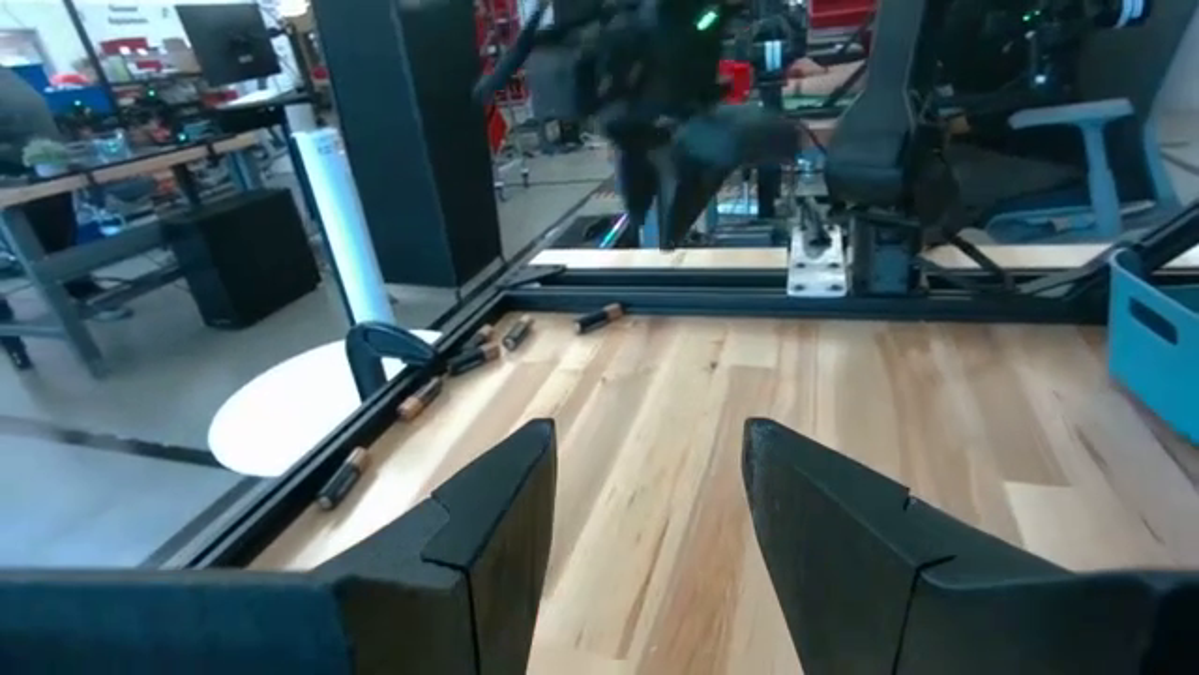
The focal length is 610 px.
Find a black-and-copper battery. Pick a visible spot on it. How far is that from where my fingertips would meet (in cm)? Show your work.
Where the fingertips would meet: pixel (659, 448), depth ≈ 11.0 cm
Black-and-copper battery: pixel (343, 480), depth ≈ 39.5 cm
Ahead = object depth - fingertip depth = 39.5 - 11.0 = 28.5 cm
Right of the fingertips ≈ -18.0 cm
Down from the fingertips ≈ 7.1 cm
Total distance = sqrt(ahead^2 + right^2 + down^2) = sqrt(28.5^2 + (-18.0)^2 + 7.1^2) = 34.4 cm
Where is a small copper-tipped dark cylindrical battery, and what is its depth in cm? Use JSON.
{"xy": [602, 317], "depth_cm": 57.7}
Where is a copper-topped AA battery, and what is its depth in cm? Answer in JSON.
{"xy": [480, 355], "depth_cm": 53.3}
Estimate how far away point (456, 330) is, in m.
0.565
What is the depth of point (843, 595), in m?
0.073
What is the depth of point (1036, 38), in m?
1.327
